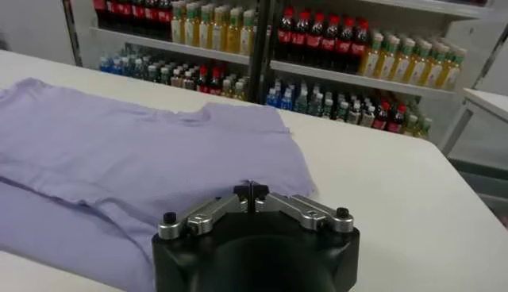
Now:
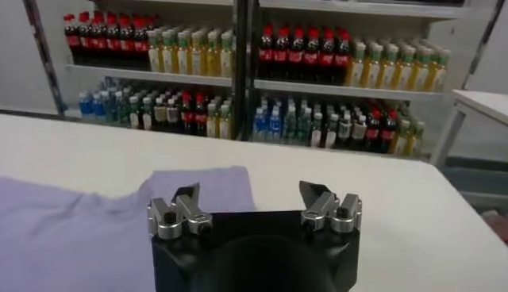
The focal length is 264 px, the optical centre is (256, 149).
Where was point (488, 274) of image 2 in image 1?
[463, 224]
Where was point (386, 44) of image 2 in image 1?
[404, 38]
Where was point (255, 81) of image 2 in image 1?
[272, 62]
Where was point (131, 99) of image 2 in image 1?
[149, 68]
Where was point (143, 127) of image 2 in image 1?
hidden
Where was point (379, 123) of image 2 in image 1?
[387, 115]
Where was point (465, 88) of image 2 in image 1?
[475, 88]
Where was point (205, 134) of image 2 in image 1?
hidden
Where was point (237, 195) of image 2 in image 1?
[254, 145]
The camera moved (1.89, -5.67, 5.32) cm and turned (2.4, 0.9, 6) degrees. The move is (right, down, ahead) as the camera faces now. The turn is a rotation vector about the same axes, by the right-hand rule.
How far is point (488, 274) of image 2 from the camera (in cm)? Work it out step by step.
In image 1: (463, 224)
Lens distortion: small
Corrected for the turn = (463, 224) rotated by (-2.4, -0.9, -6) degrees = (466, 213)
Disparity in y = 213 - 274 = -61 px
Pixels from centre = 213 - 149 = 64 px
Depth = (focal length * move down - pixels from centre * move ahead) / disparity = (264 * (-5.67) - 64 * 5.32) / (-61) = (-1496.88 - 340.48) / (-61) = -1837.36 / (-61) = 30.1 cm
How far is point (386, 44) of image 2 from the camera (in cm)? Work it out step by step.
In image 1: (404, 38)
Lens distortion: small
Corrected for the turn = (404, 38) rotated by (-2.4, -0.9, -6) degrees = (385, 37)
Disparity in y = 37 - 44 = -7 px, too small to triangulate
Depth by eye ≈ 122.6 cm
